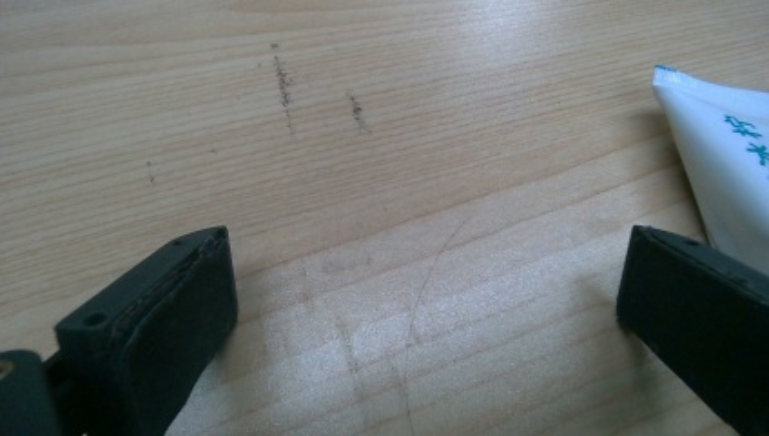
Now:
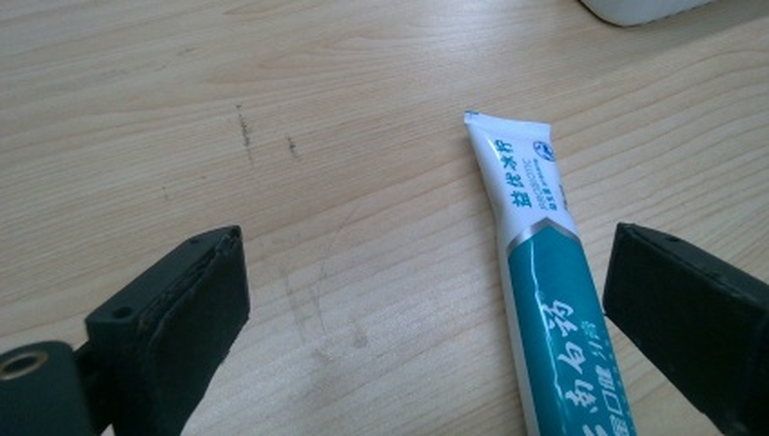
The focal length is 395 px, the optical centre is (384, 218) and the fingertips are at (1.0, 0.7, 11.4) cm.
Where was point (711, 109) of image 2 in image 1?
out of view
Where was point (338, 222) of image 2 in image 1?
[436, 242]
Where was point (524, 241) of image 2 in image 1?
out of view
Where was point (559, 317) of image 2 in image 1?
out of view
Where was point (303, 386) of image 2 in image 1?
out of view
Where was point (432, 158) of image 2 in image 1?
[588, 143]
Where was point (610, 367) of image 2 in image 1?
out of view
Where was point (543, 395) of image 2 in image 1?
out of view
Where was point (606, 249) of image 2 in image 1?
out of view
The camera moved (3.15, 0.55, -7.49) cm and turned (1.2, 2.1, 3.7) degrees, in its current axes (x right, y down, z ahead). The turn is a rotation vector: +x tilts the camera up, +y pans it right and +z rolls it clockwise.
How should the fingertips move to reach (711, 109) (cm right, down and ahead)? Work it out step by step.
In image 1: out of view, so can't triangulate
Estimated depth ≈ 21.0 cm
Right of the camera ≈ 17.6 cm
Down from the camera ≈ -5.8 cm
From the fingertips = (right, down, depth) - fingertips = (17.6, -5.8, 21.0) - (1.0, 0.7, 11.4) = (16.6, -6.5, 9.6) cm
Between the fingers? no
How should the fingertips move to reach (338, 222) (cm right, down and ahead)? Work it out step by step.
In image 1: (436, 242)
Lens distortion: small
Corrected for the turn = (436, 242) rotated by (-1.2, -2.1, -3.7) degrees = (423, 247)
Parallax in x = 423 - 338 = 85 px
Pixels from centre = 423 - 384 = 39 px
Depth = (focal length * move right - pixels from centre * move ahead) / parallax = (395 * 3.15 - 39 * (-7.49)) / 85 = (1244.25 - (-292.11)) / 85 = 1536.36 / 85 = 18.1 cm
Right of the camera = (x - centre x) * depth / focal length = (338 - 384) * 18.1 / 395 = -2.1 cm
Down from the camera = (y - centre y) * depth / focal length = (222 - 218) * 18.1 / 395 = 0.2 cm
From the fingertips = (right, down, depth) - fingertips = (-2.1, 0.2, 18.1) - (1.0, 0.7, 11.4) = (-3.1, -0.5, 6.7) cm
Between the fingers? no
